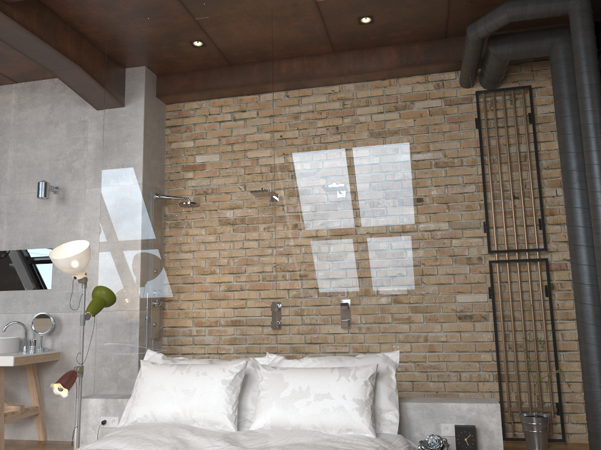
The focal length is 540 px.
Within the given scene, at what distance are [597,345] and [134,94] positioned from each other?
3.85 m

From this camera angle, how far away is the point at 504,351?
4.27 meters

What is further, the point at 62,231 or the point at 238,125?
the point at 62,231

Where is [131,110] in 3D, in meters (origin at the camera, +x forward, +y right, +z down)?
(4.26, -1.34, -0.90)

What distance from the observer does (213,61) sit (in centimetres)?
416

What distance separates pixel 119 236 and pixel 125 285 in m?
0.38

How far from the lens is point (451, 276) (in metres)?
3.52

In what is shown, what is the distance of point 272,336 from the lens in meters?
3.73

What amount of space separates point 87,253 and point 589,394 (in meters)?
3.49

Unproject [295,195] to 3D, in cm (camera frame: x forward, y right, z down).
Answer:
(385, -4, -21)

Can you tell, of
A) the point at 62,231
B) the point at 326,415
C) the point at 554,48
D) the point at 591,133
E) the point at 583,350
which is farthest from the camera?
the point at 62,231

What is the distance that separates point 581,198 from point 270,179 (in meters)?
2.20

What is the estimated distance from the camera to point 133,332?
3.97 metres

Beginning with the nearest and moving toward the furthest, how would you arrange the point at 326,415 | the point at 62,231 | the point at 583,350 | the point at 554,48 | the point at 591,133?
the point at 326,415 → the point at 591,133 → the point at 583,350 → the point at 554,48 → the point at 62,231

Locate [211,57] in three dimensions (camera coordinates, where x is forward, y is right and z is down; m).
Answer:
(4.17, -0.69, -1.30)

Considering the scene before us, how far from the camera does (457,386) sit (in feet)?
11.2

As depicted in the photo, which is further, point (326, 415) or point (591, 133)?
point (591, 133)

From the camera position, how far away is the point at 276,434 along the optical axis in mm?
2868

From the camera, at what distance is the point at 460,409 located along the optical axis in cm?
320

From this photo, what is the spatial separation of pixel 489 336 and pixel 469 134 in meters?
1.34

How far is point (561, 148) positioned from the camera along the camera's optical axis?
388 centimetres

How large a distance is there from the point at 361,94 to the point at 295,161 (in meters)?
0.67
